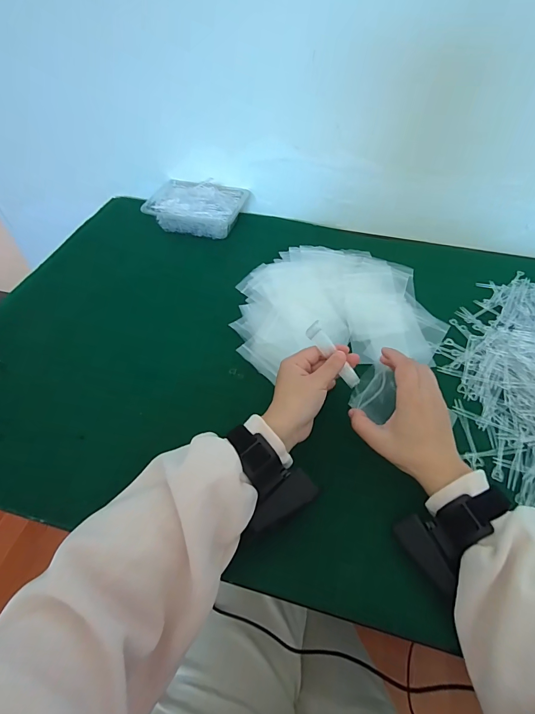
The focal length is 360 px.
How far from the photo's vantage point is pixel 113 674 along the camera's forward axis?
26.7 centimetres

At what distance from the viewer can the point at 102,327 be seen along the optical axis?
0.705 meters

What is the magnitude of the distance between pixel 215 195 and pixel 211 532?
585 mm

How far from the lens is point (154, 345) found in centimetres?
79.2

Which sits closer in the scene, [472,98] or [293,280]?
[293,280]

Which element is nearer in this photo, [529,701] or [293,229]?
[529,701]

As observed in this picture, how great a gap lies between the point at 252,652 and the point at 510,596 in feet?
1.038

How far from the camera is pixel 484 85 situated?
699 mm

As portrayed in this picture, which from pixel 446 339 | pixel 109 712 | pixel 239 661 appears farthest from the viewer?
pixel 446 339

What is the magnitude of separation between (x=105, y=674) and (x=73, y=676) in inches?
0.89

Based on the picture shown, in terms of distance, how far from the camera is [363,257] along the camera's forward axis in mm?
612

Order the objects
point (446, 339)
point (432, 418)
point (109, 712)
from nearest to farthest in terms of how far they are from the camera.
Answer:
point (109, 712) < point (432, 418) < point (446, 339)

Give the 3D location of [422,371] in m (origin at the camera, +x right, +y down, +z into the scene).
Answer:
(0.160, 0.013, 0.369)

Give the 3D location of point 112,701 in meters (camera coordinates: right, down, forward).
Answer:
(-0.106, 0.233, 0.262)

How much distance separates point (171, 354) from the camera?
822mm

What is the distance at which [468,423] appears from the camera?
1.449ft

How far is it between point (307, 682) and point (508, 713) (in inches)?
10.37

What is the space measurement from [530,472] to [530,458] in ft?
0.053

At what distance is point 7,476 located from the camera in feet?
1.958

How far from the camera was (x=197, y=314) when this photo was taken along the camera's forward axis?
32.70 inches

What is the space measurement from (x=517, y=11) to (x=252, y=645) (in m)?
1.108

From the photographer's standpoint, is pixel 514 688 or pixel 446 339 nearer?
pixel 514 688

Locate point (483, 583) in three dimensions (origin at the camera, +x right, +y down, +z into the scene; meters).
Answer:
(0.177, 0.184, 0.301)
